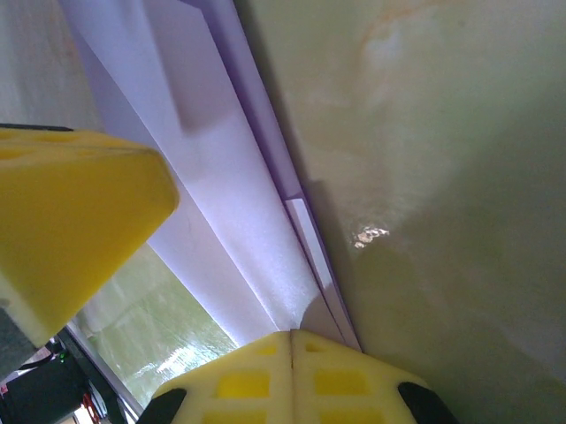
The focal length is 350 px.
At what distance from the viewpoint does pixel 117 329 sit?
0.234m

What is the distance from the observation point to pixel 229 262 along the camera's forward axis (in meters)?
0.103

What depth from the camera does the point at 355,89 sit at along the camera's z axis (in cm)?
6.0

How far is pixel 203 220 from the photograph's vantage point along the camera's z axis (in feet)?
0.347

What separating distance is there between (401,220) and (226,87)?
0.160 feet

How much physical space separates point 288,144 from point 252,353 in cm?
4.7

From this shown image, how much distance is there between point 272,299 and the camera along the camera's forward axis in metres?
0.092

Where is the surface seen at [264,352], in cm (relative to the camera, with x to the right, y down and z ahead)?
(-0.5, 3.2, 7.8)

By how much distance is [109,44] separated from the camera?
0.115m

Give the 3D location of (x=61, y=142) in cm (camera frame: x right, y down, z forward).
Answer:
(-5.3, -1.7, 8.0)

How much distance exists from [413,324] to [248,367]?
1.36 inches

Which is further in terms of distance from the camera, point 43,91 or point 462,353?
point 43,91

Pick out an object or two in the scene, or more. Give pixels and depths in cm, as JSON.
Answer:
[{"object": "paper", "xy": [221, 177], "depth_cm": 9.1}]

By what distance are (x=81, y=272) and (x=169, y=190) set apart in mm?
25

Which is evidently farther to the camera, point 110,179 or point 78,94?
point 78,94

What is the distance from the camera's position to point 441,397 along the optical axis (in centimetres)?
6.7

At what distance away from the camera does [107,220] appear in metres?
0.068
